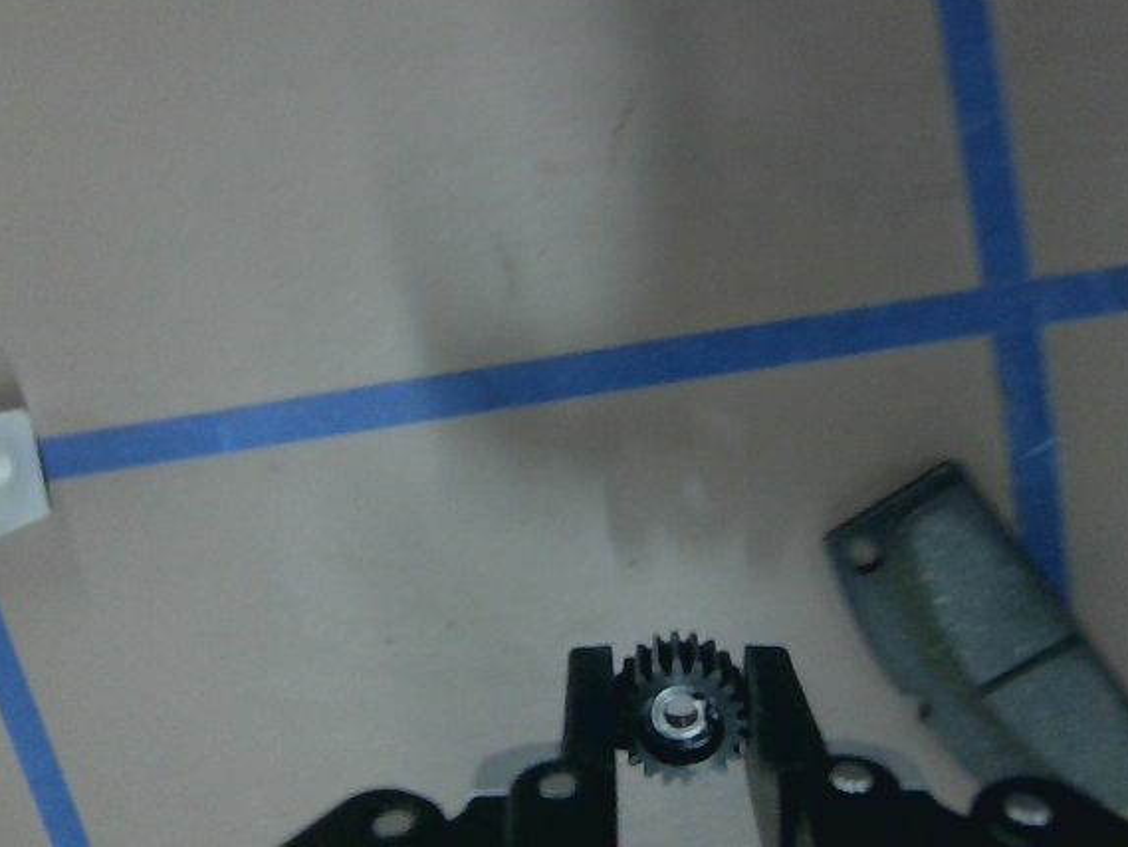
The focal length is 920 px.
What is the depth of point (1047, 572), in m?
0.20
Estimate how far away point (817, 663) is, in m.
0.21
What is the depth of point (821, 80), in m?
0.18
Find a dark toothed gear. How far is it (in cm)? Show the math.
Pixel: (682, 709)
Endpoints: (675, 633), (685, 778)
Span in the image = sqrt((685 - 675)**2 + (778 - 633)**2) = 145 px
Physical span ~ 2.2 cm
Depth = focal length * physical span / span in the image = 920 * 2.2 / 145 = 14.0 cm
